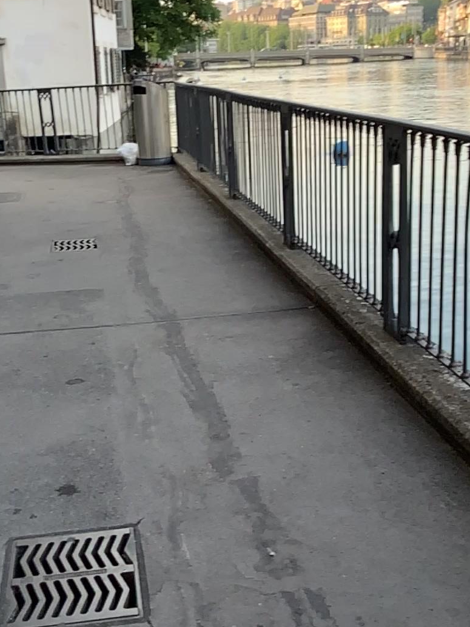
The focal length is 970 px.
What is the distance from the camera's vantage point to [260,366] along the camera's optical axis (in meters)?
4.62

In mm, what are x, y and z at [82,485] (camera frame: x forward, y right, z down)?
(3447, -544, 614)

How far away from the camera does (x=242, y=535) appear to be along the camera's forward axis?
3.05 metres

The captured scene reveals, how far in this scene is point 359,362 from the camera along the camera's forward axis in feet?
15.6

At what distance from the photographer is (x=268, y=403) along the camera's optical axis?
164 inches

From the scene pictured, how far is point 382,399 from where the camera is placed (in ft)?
13.9

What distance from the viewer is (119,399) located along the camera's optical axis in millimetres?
4249

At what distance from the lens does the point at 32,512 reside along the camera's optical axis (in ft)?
10.7

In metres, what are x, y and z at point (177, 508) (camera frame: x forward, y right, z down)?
(3.26, -0.19, 0.66)

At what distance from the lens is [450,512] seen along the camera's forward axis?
3.15 m

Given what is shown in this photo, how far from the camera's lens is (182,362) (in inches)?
185
